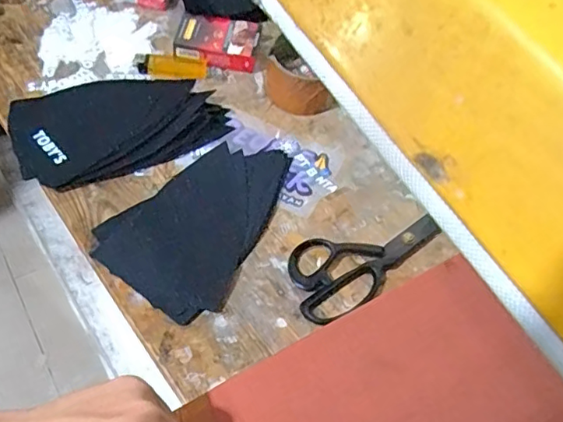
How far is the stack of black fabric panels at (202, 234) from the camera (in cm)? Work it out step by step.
Edge pixels: (279, 150), (153, 306)
Physical size: about 19.3 cm
Apparent size = sqrt((279 - 153)^2 + (306 - 150)^2) = 201 px
Focal length: about 560 px
Depth = focal length * physical size / apparent size = 560 * 19.3 / 201 = 53.8 cm
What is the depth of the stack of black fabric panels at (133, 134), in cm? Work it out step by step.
Edge pixels: (16, 158), (222, 108)
Physical size: about 22.0 cm
Apparent size = sqrt((222 - 16)^2 + (158 - 108)^2) = 212 px
Depth = focal length * physical size / apparent size = 560 * 22.0 / 212 = 58.1 cm
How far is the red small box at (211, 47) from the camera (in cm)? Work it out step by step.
Edge pixels: (175, 36), (256, 48)
Physical size: about 9.4 cm
Apparent size = sqrt((256 - 175)^2 + (48 - 36)^2) = 82 px
Depth = focal length * physical size / apparent size = 560 * 9.4 / 82 = 64.2 cm
